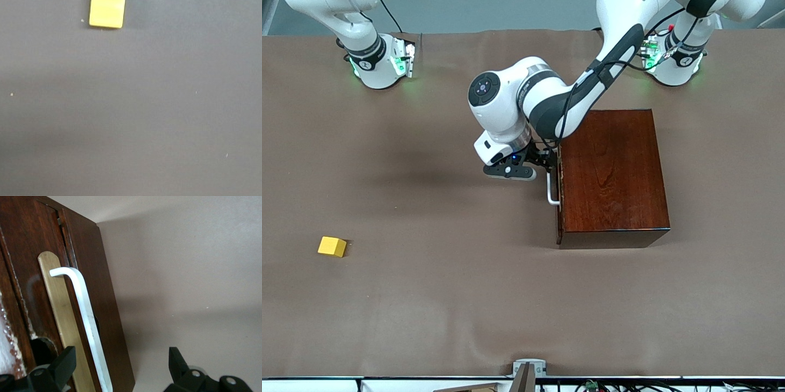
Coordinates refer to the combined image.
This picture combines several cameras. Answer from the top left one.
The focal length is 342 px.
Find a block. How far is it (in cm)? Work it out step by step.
Location: (106, 9)
Edge pixels: (88, 8), (124, 11)
Size in pixels = sqrt((124 - 88)^2 + (11 - 8)^2) = 36 px
True size ≈ 5.2 cm
Distance = focal length * true size / size in pixels = 342 * 5.2 / 36 = 49.4 cm
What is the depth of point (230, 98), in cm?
57.2
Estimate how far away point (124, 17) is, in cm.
54.4
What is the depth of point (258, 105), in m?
0.57
